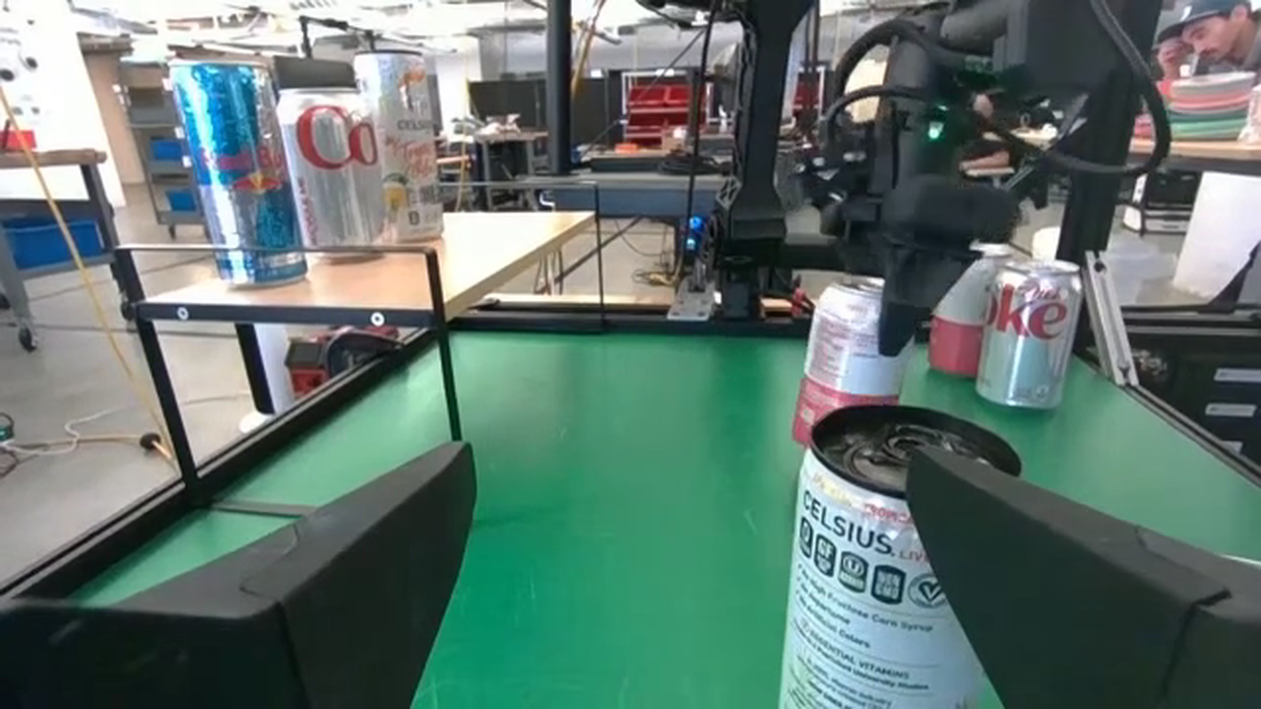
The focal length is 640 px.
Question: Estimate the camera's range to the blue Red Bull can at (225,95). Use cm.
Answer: 36.1 centimeters.

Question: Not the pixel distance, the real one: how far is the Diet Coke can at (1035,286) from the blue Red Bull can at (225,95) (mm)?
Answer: 589 millimeters.

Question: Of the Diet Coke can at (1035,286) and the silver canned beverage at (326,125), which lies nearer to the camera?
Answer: The silver canned beverage.

